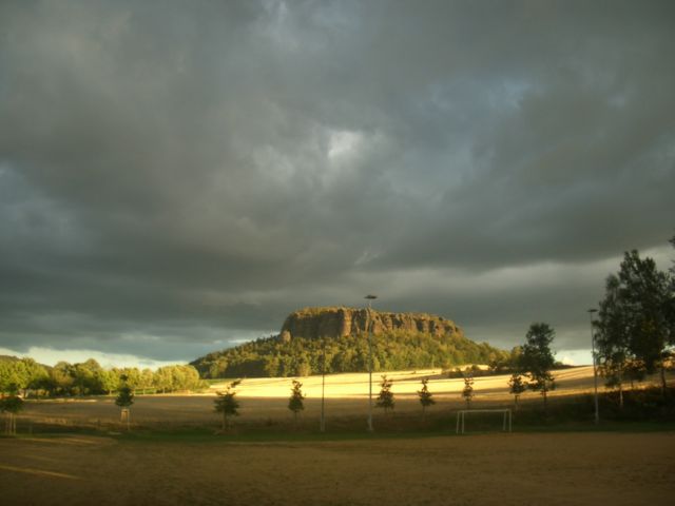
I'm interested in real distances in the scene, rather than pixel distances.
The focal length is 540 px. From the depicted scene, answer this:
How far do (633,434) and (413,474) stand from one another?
28.1 metres

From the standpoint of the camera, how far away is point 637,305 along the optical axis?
6794cm

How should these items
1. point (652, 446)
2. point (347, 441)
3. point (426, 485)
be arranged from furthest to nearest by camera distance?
point (347, 441)
point (652, 446)
point (426, 485)

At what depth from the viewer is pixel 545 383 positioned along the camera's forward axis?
220ft

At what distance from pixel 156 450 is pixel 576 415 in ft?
159

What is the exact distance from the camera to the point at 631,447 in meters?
31.8

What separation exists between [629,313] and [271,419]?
4700cm

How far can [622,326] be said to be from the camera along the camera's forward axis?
66750 mm

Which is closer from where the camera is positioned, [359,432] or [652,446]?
[652,446]

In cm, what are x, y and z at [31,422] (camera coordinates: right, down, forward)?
(-3685, 2036, 6538)

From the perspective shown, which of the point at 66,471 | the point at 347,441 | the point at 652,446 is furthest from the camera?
the point at 347,441

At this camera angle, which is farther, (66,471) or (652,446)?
(652,446)

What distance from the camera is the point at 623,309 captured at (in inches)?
2682

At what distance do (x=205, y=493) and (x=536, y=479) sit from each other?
12348mm

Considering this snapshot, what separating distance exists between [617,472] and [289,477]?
523 inches

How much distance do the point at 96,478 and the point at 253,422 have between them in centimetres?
4682

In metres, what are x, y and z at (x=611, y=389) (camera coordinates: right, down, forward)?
(38.27, 19.10, 76.00)

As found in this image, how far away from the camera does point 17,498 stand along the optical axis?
17.8 meters

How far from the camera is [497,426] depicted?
5891 centimetres

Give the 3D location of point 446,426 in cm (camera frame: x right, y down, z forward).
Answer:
(1208, 1919, 6012)

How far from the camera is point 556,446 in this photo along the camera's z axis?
34094 mm

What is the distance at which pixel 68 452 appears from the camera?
3331 centimetres

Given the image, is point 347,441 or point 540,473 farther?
point 347,441
